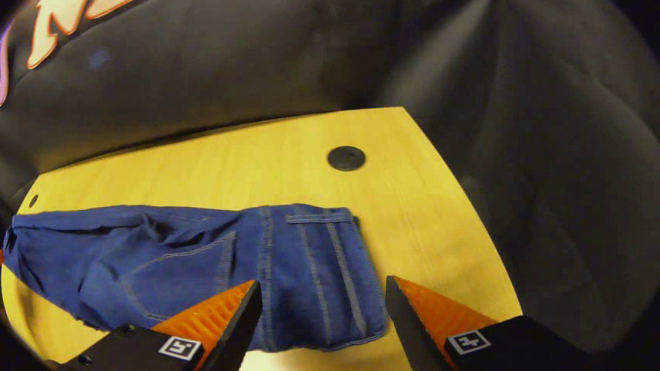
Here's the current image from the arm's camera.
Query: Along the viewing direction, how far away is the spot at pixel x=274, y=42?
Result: Its depth is about 320 mm.
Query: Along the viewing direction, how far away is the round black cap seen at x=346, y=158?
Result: Its depth is about 340 mm.
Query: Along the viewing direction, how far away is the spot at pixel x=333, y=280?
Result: Its depth is about 191 mm.
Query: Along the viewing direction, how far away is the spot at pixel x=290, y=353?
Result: Its depth is about 167 mm.
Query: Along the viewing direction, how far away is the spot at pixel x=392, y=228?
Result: Its depth is about 255 mm.
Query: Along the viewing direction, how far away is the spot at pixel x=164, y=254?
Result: Its depth is about 210 mm.
